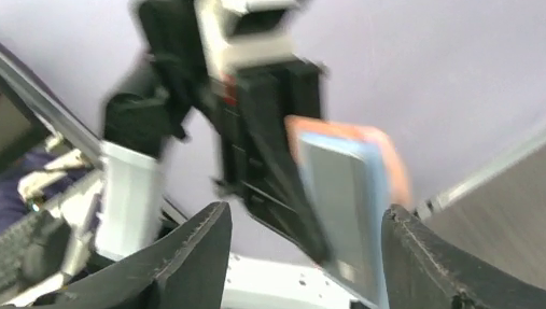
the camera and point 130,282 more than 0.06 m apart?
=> Yes
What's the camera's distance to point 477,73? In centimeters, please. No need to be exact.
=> 75 cm
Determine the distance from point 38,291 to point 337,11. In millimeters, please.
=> 558 mm
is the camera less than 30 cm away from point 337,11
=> No
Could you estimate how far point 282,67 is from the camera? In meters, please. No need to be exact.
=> 0.30 m
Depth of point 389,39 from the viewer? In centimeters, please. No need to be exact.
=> 72 cm
